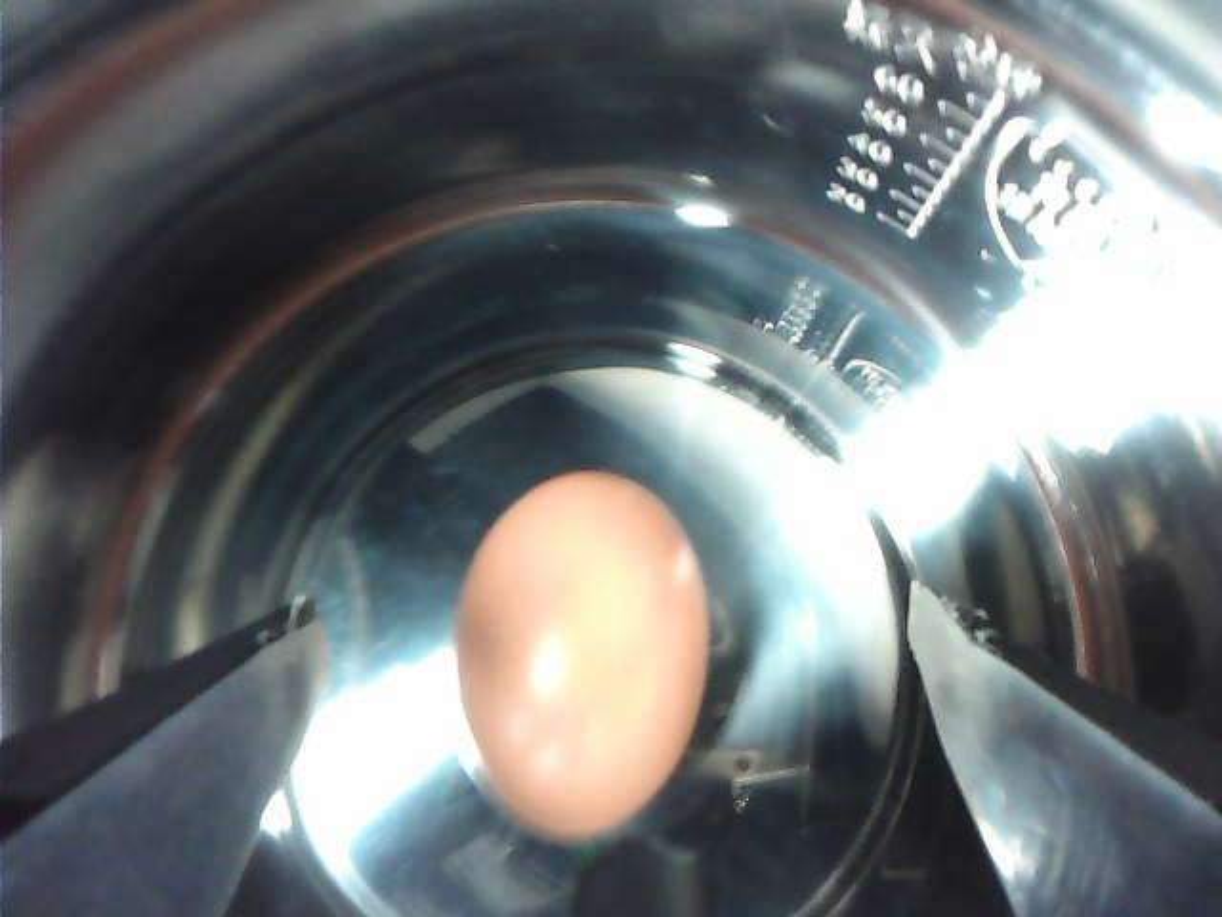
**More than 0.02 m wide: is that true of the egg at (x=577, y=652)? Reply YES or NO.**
YES

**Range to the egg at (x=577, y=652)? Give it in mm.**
125 mm or so.

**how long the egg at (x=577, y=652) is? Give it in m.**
That's around 0.057 m.

